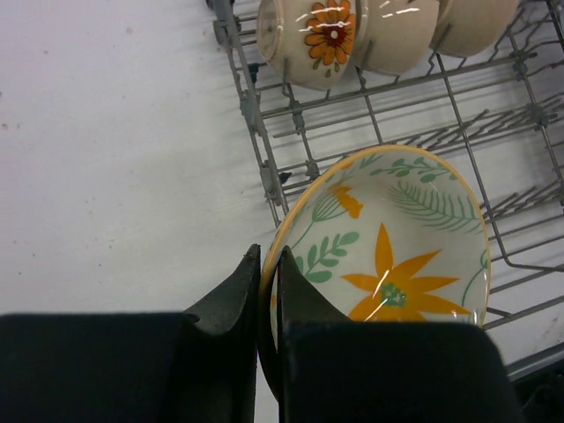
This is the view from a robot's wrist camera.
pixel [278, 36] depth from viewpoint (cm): 30.8
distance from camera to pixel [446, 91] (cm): 45.6
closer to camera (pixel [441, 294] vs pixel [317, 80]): pixel [441, 294]
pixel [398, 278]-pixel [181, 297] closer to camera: pixel [398, 278]
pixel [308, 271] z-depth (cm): 17.4
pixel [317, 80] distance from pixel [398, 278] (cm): 22.7
